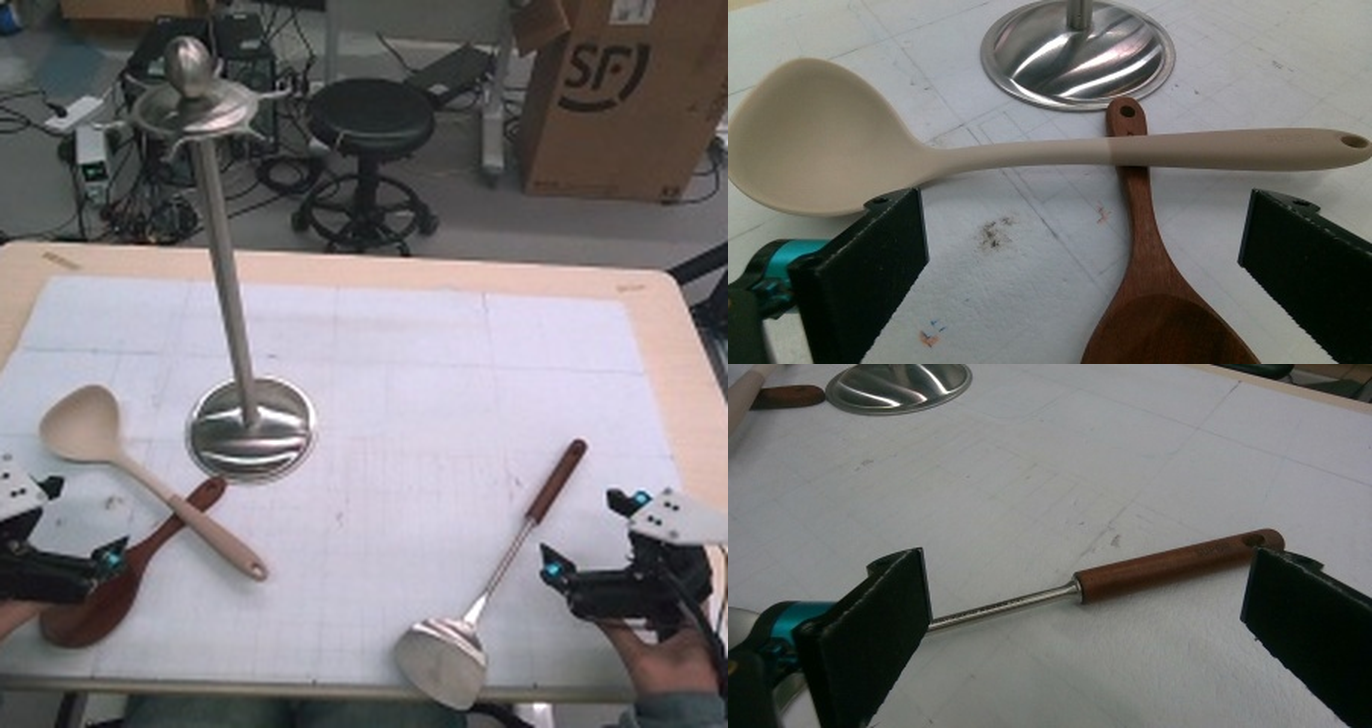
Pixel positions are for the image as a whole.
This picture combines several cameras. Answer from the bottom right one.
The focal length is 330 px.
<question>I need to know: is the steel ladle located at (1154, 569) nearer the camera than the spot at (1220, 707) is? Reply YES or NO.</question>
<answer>NO</answer>
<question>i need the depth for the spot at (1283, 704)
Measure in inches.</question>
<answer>approx. 5.6 in</answer>
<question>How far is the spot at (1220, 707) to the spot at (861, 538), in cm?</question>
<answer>approx. 21.5 cm</answer>
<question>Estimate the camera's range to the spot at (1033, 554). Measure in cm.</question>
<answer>approx. 19.7 cm</answer>
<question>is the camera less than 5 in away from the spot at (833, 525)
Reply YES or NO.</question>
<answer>NO</answer>
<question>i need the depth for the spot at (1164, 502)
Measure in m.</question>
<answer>approx. 0.228 m</answer>
